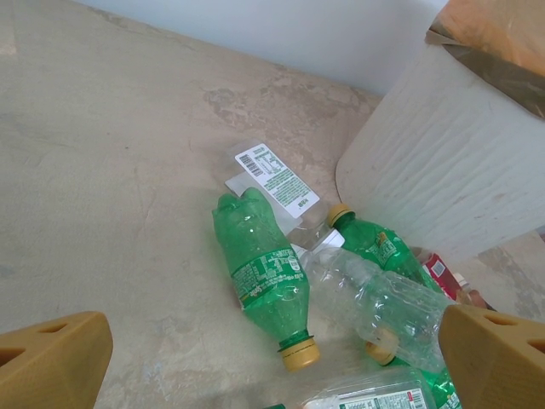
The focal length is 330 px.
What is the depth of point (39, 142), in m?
0.312
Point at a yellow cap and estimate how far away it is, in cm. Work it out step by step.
Location: (300, 354)
Edges: (283, 363), (317, 348)
Apparent span = sqrt((317 - 283)**2 + (363 - 348)**2) = 37 px
Real span ~ 2.9 cm
Distance = focal length * real span / apparent span = 330 * 2.9 / 37 = 25.9 cm
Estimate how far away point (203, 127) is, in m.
0.421
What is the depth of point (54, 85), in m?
0.359
